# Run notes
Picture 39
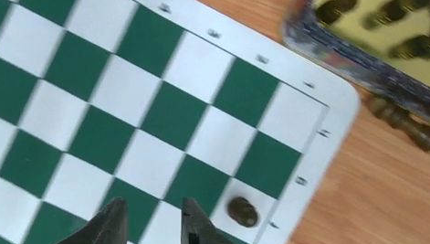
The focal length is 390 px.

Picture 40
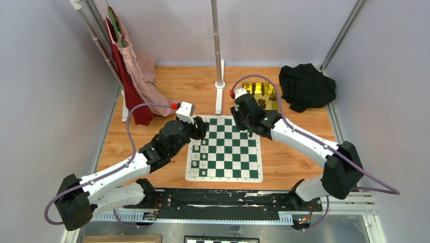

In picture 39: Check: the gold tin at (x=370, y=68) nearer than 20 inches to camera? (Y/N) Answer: Y
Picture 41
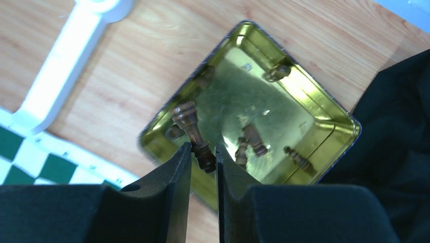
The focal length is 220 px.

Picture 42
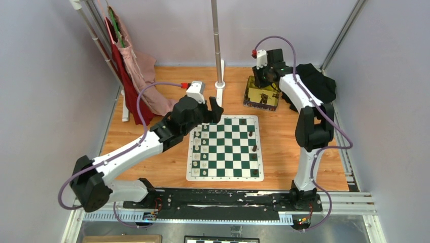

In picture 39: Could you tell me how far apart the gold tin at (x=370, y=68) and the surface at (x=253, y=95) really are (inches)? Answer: roughly 2.9 inches
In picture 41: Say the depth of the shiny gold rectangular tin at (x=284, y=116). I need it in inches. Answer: Looks like 10.7 inches.
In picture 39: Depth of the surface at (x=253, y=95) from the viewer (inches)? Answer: Looks like 11.0 inches.
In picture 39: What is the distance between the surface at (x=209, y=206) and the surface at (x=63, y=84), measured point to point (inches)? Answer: About 5.2 inches.
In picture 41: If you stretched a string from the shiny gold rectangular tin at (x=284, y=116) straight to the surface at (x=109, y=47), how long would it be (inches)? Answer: Roughly 9.1 inches in a straight line.
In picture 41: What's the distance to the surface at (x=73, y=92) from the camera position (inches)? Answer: Close to 10.5 inches.
